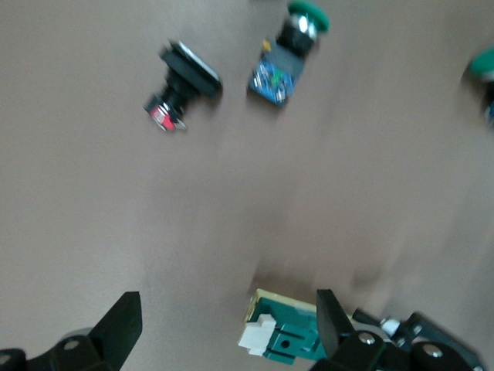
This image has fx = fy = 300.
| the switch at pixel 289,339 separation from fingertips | 14.5cm |
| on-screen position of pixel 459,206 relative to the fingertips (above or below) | above |
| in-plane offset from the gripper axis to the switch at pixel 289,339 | 4.9cm to the right, 9.3cm down |
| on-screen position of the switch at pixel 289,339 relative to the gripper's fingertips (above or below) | below |
